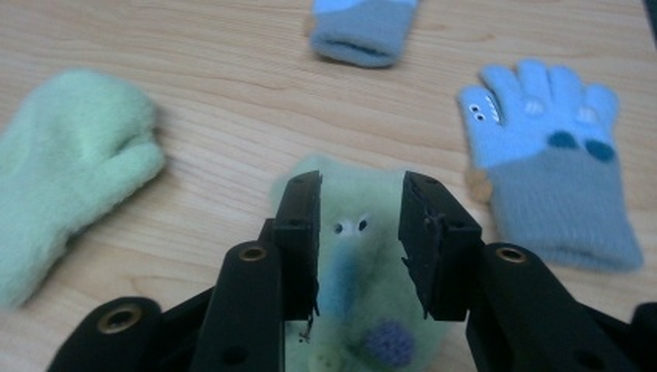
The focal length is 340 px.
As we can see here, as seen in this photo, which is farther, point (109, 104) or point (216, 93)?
point (216, 93)

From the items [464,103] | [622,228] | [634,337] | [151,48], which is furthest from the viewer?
[151,48]

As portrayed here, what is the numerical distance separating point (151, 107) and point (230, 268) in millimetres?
141

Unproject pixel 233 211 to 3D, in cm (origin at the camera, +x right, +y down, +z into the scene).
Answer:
(-4.6, 1.3, 16.2)

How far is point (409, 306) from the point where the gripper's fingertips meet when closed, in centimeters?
3.6

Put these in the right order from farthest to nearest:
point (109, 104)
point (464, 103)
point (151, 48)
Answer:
point (151, 48) → point (464, 103) → point (109, 104)

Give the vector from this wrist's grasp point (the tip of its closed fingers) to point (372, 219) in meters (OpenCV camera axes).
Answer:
(0.008, 0.006, 0.012)

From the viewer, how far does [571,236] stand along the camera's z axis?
0.440ft

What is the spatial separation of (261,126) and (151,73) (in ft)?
0.28

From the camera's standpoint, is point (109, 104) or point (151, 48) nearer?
point (109, 104)

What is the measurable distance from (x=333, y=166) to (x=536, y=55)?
0.580 feet

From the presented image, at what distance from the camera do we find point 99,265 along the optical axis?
0.487 feet

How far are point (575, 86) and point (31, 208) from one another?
0.932 feet

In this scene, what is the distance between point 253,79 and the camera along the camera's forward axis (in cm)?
21.0

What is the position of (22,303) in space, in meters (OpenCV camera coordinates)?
(-0.127, 0.049, 0.140)

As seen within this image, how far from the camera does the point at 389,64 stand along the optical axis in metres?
0.21

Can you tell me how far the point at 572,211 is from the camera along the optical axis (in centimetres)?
14.3

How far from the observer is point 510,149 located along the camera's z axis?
17.1cm

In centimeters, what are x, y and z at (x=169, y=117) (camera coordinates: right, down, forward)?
(-9.2, -4.0, 19.4)

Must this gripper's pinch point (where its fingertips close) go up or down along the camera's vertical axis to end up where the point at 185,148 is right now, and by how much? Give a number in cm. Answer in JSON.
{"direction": "up", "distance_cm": 2.7}

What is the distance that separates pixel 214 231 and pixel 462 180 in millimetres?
125

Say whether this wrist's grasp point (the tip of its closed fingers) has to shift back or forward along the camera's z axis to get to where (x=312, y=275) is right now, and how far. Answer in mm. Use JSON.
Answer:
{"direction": "back", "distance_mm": 37}

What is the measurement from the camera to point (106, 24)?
0.24 metres

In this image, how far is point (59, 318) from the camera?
0.14 meters

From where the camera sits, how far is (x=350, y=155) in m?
0.18

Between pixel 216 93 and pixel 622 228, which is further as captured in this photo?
pixel 216 93

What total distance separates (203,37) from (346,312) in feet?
0.68
